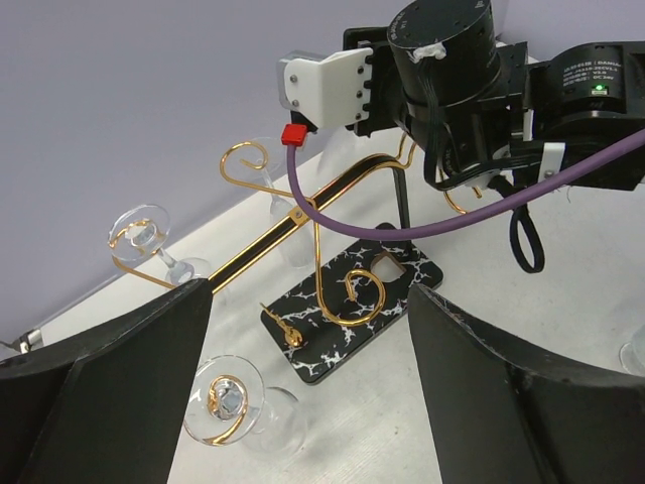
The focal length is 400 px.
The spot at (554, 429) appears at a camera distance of five centimetres.
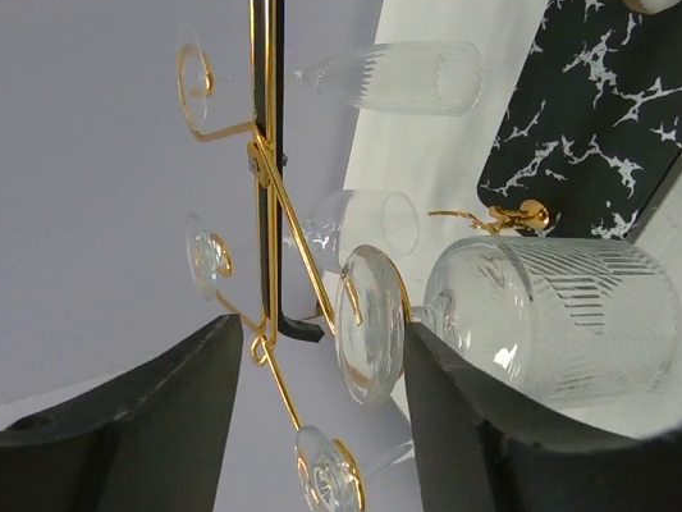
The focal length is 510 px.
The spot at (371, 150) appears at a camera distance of sixty-three centimetres.
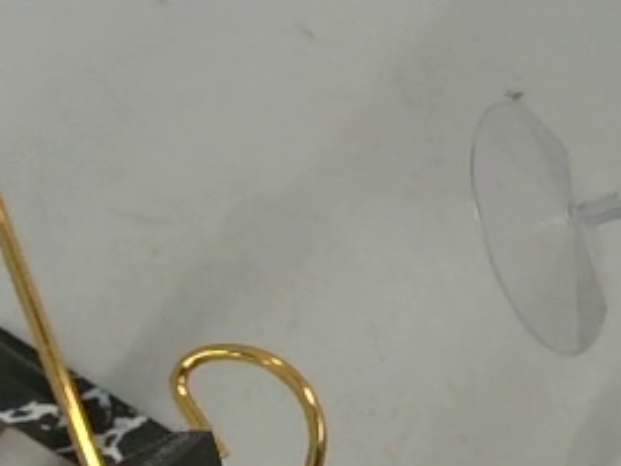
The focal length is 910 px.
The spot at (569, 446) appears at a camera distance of fifty-two centimetres.
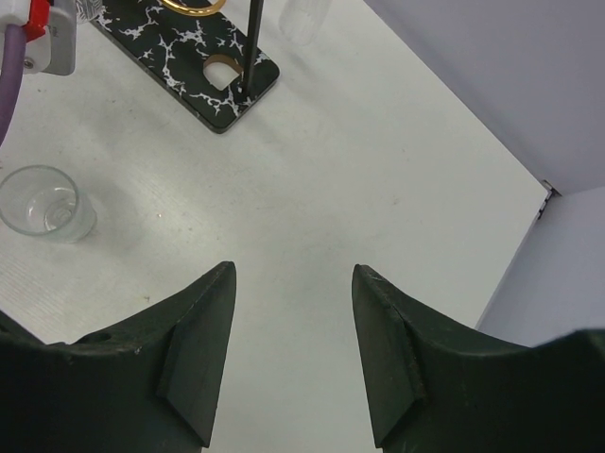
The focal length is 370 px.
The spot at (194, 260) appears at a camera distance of forty-nine centimetres.
